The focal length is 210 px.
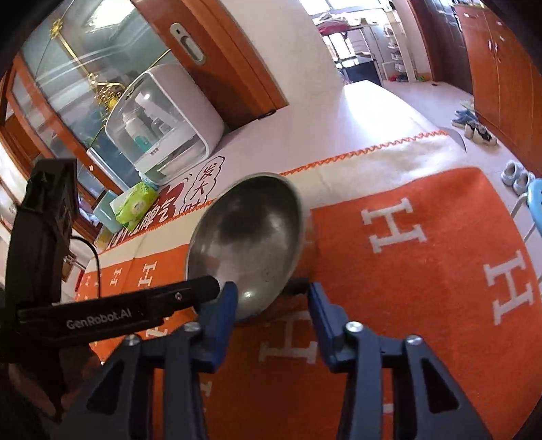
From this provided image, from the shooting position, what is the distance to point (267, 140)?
376 mm

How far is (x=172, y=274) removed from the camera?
25.4 centimetres

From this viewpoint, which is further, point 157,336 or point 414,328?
point 157,336

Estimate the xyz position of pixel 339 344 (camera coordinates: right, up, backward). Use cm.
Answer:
(2.6, -4.7, -6.6)

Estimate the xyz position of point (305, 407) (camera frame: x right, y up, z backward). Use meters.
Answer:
(0.022, -0.121, -0.093)

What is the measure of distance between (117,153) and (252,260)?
823 millimetres

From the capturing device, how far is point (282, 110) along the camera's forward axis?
471mm

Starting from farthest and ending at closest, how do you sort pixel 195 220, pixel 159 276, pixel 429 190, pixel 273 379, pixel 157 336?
pixel 195 220 → pixel 159 276 → pixel 157 336 → pixel 429 190 → pixel 273 379

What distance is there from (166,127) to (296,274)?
49.5 cm

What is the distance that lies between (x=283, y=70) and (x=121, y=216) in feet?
1.812

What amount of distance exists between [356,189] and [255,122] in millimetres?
398

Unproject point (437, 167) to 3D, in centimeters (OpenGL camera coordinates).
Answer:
(16.4, 5.5, -15.4)

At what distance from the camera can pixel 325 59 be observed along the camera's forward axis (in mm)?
382

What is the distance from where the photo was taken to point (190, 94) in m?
0.416

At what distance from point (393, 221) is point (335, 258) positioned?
2.29 inches

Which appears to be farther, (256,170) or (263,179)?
(256,170)

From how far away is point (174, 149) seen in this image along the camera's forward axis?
0.445 m

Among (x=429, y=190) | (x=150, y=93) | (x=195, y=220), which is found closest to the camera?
(x=429, y=190)

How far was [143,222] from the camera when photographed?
46.8cm

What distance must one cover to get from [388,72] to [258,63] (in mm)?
2797

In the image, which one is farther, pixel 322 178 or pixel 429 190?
pixel 322 178

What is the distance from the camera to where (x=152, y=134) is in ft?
1.529

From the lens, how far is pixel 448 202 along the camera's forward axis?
130 mm
